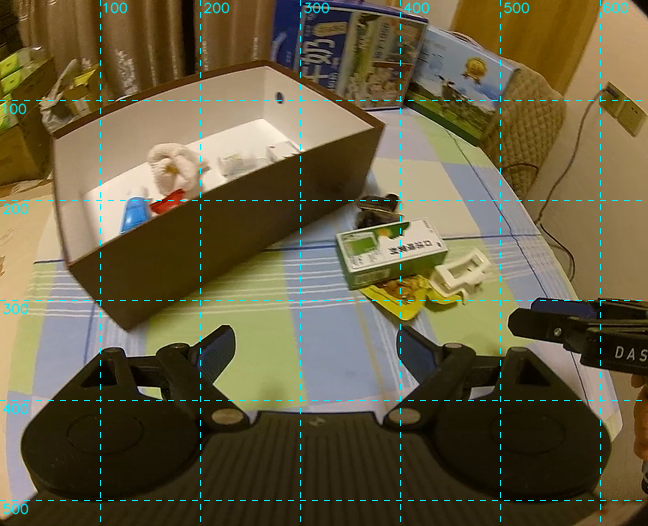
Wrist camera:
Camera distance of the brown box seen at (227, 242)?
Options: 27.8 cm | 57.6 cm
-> 27.8 cm
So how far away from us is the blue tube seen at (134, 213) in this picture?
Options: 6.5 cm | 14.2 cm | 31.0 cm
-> 31.0 cm
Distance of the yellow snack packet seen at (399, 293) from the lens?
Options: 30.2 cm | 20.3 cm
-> 30.2 cm
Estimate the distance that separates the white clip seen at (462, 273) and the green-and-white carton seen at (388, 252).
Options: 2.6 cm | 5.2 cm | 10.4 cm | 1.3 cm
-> 10.4 cm
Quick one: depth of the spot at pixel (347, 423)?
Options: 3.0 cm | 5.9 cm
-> 5.9 cm
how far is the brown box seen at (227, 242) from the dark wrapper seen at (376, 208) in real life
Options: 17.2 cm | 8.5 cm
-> 17.2 cm
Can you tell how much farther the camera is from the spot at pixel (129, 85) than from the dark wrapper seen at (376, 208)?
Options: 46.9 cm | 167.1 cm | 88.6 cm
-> 88.6 cm
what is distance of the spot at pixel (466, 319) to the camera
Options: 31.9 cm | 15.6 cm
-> 31.9 cm
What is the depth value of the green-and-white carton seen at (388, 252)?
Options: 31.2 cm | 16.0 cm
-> 31.2 cm
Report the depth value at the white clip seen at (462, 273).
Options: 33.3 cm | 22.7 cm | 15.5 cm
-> 33.3 cm
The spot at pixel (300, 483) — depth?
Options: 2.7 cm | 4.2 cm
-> 4.2 cm
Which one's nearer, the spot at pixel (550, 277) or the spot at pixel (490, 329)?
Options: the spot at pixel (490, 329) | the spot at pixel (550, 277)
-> the spot at pixel (490, 329)
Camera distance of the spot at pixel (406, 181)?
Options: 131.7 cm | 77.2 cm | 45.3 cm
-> 45.3 cm
